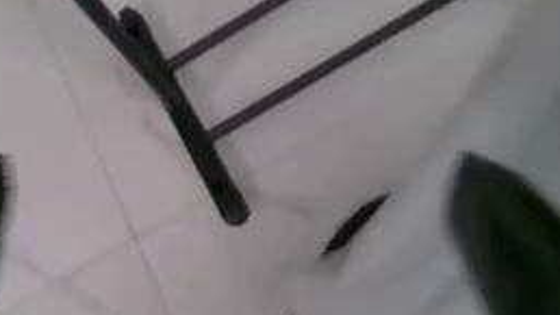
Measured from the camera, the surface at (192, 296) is 97.7 centimeters away.
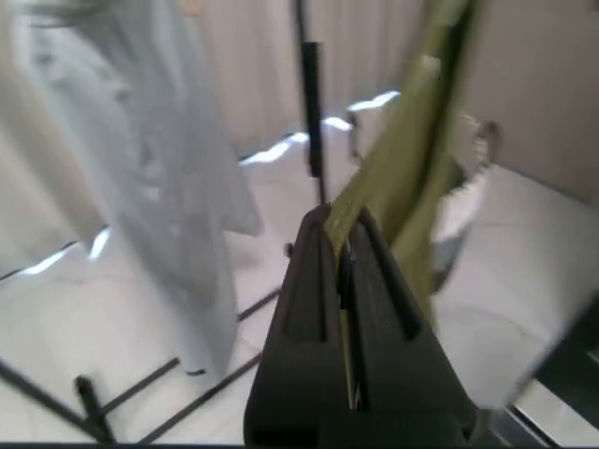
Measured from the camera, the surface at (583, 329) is 55.2 centimeters away.
